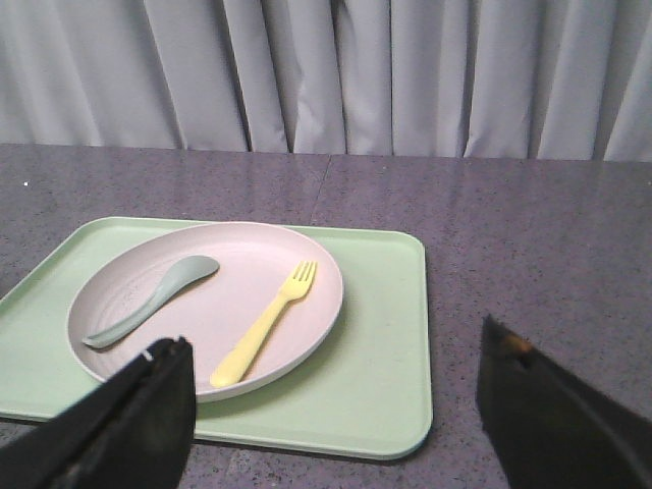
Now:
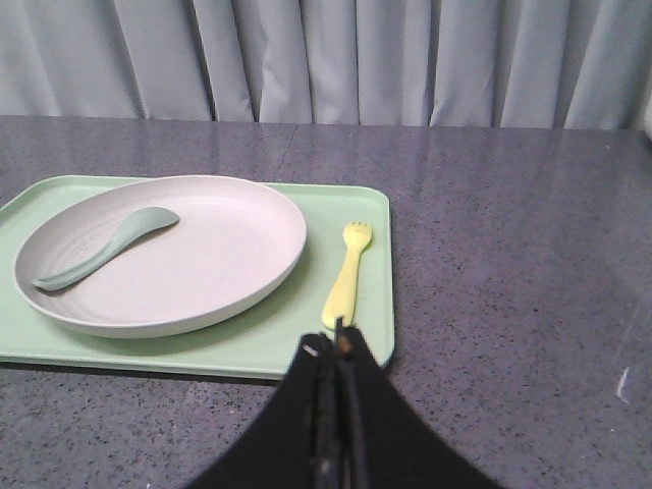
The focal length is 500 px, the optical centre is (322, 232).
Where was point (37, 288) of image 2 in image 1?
[86, 346]
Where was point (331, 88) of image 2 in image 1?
[365, 119]
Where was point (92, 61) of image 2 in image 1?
[133, 95]
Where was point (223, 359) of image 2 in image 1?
[264, 425]
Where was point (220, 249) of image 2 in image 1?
[259, 300]
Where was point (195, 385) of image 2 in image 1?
[237, 453]
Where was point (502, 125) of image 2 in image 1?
[539, 157]
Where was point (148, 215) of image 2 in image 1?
[191, 264]
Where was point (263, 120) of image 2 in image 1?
[297, 151]
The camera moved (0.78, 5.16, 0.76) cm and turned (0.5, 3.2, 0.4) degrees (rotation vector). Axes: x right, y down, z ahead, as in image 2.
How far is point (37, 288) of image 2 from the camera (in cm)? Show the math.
In image 1: (86, 346)
Lens distortion: small
Corrected for the turn = (86, 346) rotated by (-0.5, -3.2, -0.4) degrees = (51, 356)
Disparity in y = 356 - 288 = 68 px
Pixels from centre = 356 - 232 = 124 px
Depth = (focal length * move down - pixels from centre * move ahead) / disparity = (500 * 5.16 - 124 * 0.76) / 68 = (2580 - 94.24) / 68 = 2485.76 / 68 = 36.6 cm
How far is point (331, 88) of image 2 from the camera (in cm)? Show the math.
In image 1: (365, 119)
Lens distortion: small
Corrected for the turn = (365, 119) rotated by (-0.5, -3.2, -0.4) degrees = (336, 124)
Disparity in y = 124 - 88 = 36 px
Pixels from centre = 124 - 232 = -108 px
Depth = (focal length * move down - pixels from centre * move ahead) / disparity = (500 * 5.16 - (-108) * 0.76) / 36 = (2580 - (-82.08)) / 36 = 2662.08 / 36 = 73.9 cm
